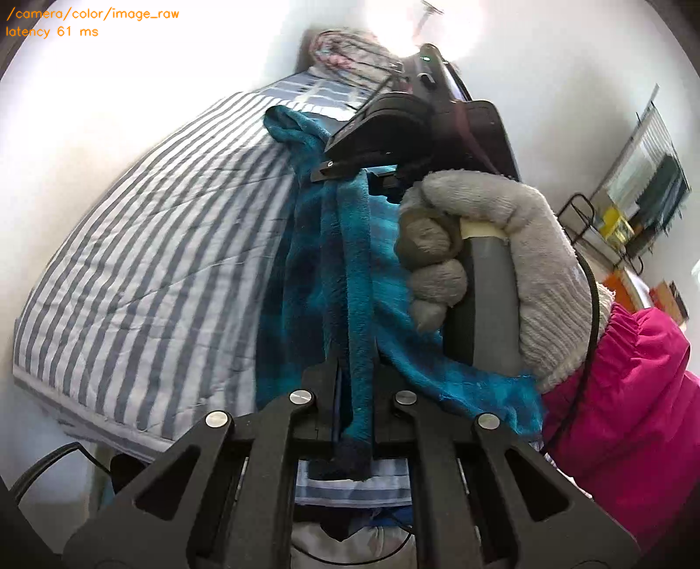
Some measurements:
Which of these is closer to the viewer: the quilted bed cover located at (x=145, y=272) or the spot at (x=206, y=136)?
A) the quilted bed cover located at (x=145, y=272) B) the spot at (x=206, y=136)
A)
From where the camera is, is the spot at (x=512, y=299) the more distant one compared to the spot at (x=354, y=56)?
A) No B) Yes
A)
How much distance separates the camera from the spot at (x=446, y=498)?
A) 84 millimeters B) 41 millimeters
B)
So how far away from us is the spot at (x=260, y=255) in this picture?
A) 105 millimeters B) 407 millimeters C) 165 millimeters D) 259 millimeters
D)
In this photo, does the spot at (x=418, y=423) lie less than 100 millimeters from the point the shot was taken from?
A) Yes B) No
A)
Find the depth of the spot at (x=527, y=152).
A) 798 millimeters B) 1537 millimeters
B)
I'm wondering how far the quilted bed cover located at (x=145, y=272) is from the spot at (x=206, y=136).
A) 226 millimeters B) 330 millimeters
B)
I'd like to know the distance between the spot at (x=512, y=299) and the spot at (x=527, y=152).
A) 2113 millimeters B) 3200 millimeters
A)
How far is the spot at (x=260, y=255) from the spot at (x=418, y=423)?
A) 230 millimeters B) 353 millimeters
A)
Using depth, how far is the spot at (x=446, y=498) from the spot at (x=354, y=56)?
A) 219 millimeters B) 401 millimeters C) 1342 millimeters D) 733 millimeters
C)
